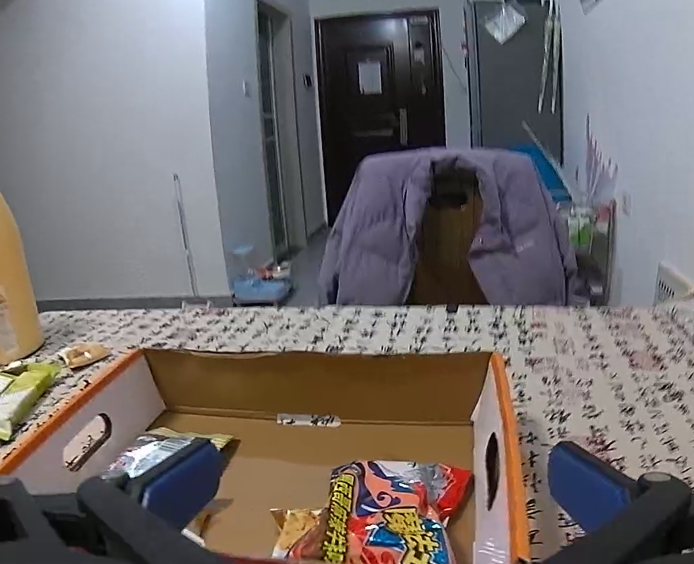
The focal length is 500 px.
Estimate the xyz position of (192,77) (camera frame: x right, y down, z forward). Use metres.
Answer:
(-0.881, -1.164, 2.606)

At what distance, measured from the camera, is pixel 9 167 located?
2970mm

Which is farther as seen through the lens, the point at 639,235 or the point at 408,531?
the point at 639,235

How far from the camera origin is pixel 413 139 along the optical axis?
4.615 meters

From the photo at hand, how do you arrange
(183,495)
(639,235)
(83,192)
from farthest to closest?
(83,192), (639,235), (183,495)

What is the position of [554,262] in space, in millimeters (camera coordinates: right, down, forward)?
(490, -54, 1127)

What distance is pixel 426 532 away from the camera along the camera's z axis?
0.245m

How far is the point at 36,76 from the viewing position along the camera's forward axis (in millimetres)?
2741

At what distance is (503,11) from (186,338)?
2809 millimetres

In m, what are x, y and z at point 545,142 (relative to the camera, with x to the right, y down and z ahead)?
(1.168, -0.860, 2.784)

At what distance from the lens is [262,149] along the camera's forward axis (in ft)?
11.478

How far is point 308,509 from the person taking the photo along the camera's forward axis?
32.8 cm

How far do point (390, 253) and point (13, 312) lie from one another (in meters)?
0.837

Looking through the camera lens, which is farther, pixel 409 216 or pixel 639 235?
pixel 639 235

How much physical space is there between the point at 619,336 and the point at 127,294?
10.127 feet

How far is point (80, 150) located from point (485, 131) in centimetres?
252.9

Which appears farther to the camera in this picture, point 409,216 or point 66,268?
point 66,268

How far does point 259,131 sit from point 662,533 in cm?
361.6

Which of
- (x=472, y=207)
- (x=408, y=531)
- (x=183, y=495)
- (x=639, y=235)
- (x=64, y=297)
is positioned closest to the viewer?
(x=183, y=495)

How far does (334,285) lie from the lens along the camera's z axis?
51.17 inches

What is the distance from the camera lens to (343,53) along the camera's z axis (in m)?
4.489

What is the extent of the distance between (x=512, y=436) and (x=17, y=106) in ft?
12.333

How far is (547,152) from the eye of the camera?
2.787 meters
